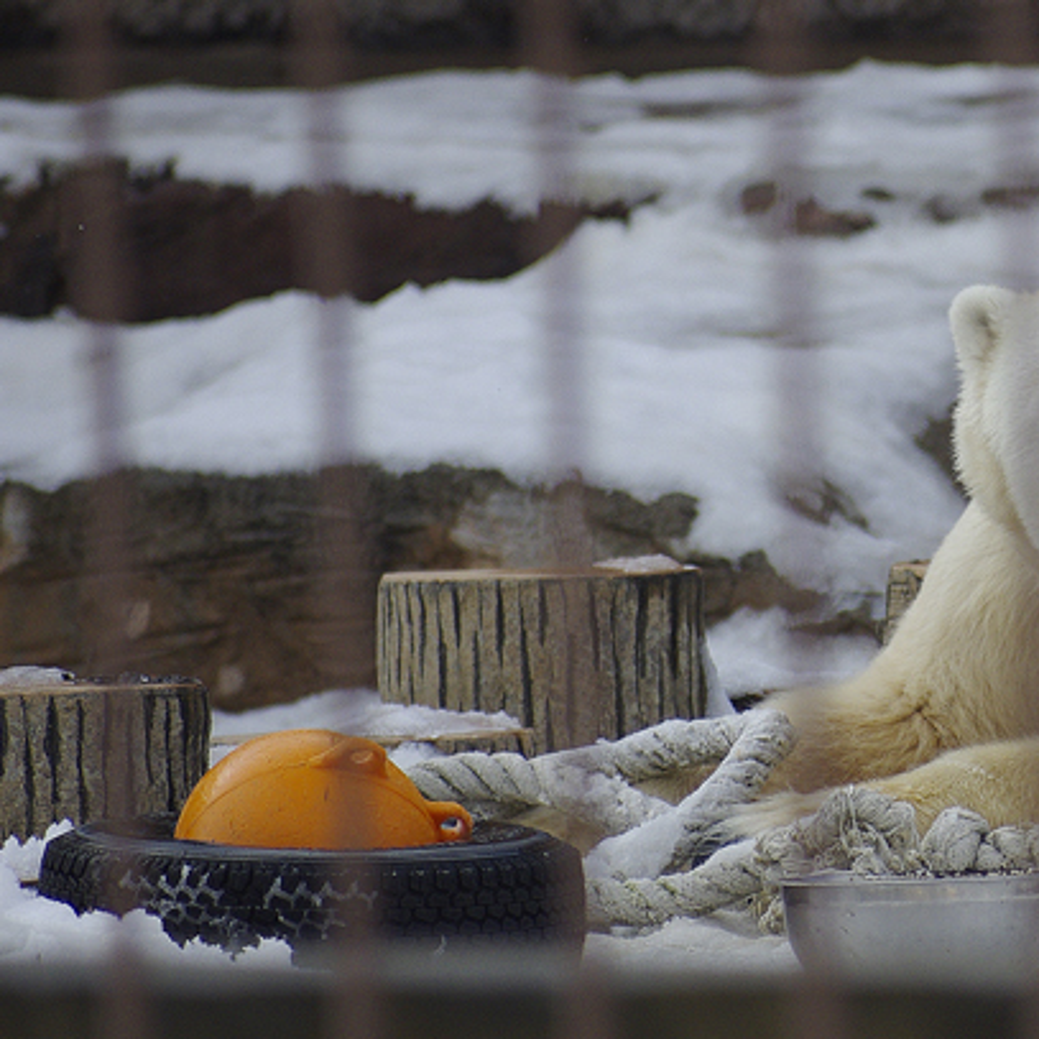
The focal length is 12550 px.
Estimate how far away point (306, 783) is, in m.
13.729
